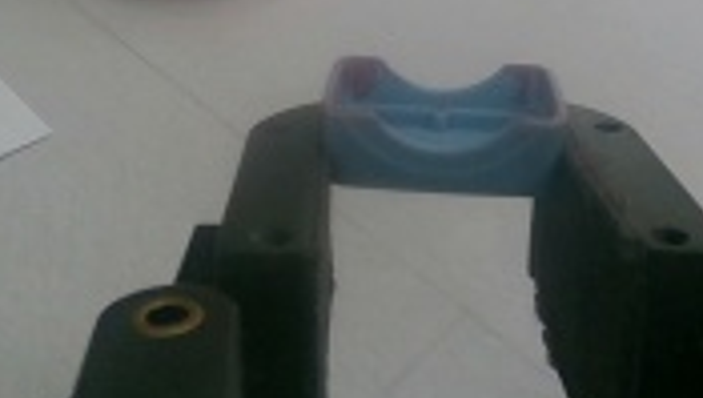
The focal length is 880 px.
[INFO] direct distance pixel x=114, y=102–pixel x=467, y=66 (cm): 9.5
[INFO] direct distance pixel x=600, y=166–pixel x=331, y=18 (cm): 17.1
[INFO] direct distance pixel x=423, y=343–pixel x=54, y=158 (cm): 8.9
